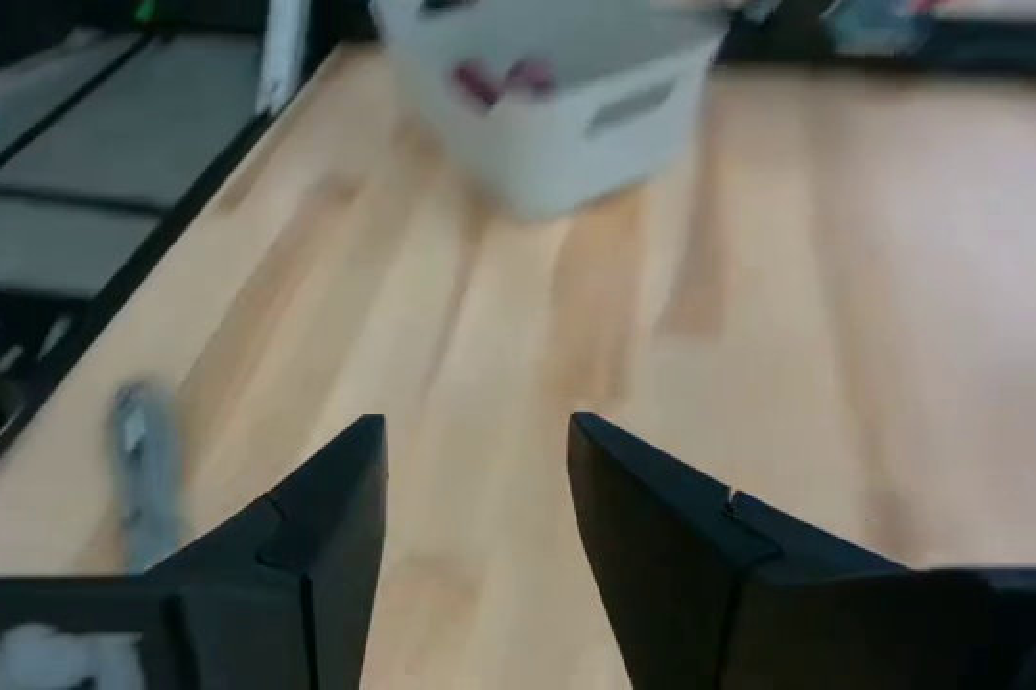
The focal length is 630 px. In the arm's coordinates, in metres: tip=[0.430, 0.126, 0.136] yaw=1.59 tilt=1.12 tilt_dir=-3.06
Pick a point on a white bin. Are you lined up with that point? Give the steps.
White bin: at (561, 146)
Where the gripper would land if lowered straight down: (514, 677)
Error right in the picture ≈ 0.046 m
Error up in the picture ≈ 0.239 m
Picture right, in the arm's axes = (cos(yaw), sin(yaw)) = (cos(1.59), sin(1.59)) = (-0.019, 1.000)
Picture up, in the arm's axes = (-sin(yaw), cos(yaw)) = (-1.000, -0.019)
Move = error right * picture right + error up * picture up = 0.046 * (-0.019, 1.000) + 0.239 * (-1.000, -0.019) = (-0.240, 0.041) m
Goal = tip + move = (0.430, 0.126) + (-0.240, 0.041) = (0.190, 0.167) m
Length of the move = sqrt((-0.240)^2 + 0.041^2) = 0.243 m
Lined up (within 0.02 m)? 0.243 >= 0.02, so no
